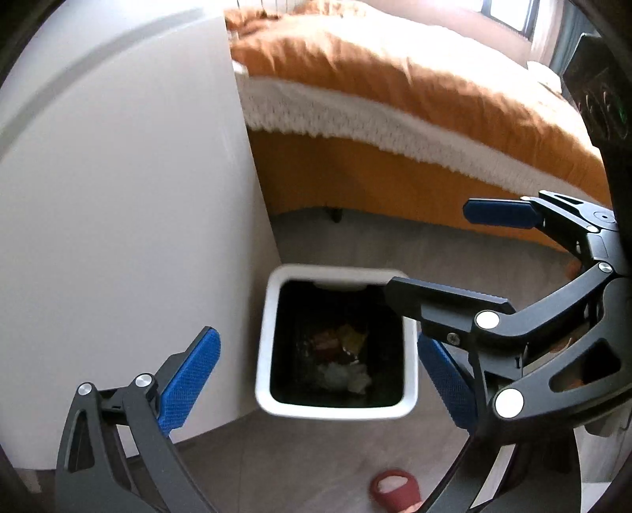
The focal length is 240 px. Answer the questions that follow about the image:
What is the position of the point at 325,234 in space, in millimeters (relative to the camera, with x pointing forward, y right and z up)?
(728, 30, 90)

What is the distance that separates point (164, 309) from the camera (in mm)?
141

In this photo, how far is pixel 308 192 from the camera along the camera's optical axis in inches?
21.25

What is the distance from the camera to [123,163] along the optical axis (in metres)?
0.086

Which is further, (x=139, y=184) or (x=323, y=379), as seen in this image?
(x=323, y=379)

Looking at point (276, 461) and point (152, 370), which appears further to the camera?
point (276, 461)

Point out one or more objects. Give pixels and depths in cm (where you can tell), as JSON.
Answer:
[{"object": "white fringed blanket", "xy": [395, 130], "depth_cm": 33.7}, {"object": "red slipper", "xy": [395, 489]}, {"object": "white-rimmed square trash bin", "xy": [264, 339], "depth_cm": 30.1}]

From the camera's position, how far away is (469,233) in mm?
731

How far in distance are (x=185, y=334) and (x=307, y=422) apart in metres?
0.456

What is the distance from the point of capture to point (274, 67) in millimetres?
278

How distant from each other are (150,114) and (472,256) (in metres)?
0.860

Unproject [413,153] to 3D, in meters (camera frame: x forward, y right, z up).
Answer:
(0.370, 0.171, 0.193)

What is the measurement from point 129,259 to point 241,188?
187 mm

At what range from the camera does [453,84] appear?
274mm

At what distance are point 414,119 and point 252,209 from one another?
0.289 m

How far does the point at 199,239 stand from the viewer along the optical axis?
0.187 m

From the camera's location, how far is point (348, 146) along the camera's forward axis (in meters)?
0.385

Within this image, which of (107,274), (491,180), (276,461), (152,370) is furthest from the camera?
(276,461)
